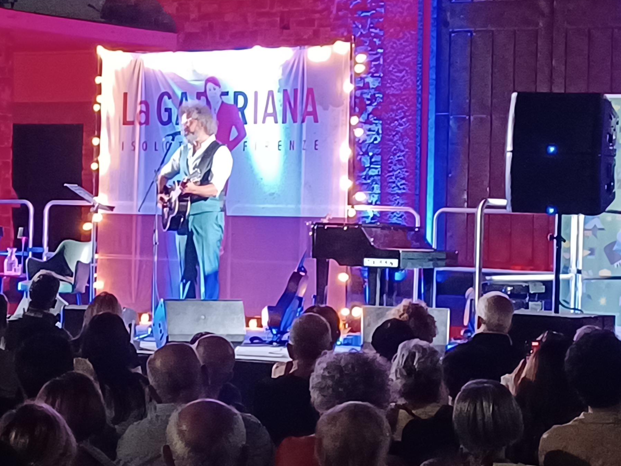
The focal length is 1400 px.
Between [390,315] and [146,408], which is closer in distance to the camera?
[146,408]

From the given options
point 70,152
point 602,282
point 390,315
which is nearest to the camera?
point 390,315

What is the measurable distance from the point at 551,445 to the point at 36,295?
3561mm

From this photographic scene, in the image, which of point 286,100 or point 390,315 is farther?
point 286,100

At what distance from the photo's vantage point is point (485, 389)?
3.86 m

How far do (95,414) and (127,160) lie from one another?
7820 millimetres

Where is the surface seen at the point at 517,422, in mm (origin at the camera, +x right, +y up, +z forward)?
(555, -510, 3873)

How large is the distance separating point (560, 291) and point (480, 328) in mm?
2795

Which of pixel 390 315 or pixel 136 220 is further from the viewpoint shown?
pixel 136 220

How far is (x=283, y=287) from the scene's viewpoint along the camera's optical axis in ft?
37.5

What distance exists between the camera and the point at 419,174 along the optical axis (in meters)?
11.4

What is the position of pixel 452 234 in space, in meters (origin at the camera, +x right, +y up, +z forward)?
(1.14, -0.01, 11.48)

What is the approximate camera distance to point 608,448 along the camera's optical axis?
4.25m

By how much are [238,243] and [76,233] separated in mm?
2136

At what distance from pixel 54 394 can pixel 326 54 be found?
754 cm

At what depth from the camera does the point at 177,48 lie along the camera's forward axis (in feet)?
40.1

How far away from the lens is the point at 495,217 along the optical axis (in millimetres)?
11375

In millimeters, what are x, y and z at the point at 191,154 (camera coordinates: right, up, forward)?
(-933, 614, 10953)

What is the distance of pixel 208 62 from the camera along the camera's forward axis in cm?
1161

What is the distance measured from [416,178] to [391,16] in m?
1.33

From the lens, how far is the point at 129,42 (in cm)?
1207

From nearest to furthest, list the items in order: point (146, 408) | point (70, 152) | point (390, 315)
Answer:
point (146, 408), point (390, 315), point (70, 152)

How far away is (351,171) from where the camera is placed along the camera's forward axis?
37.5 ft
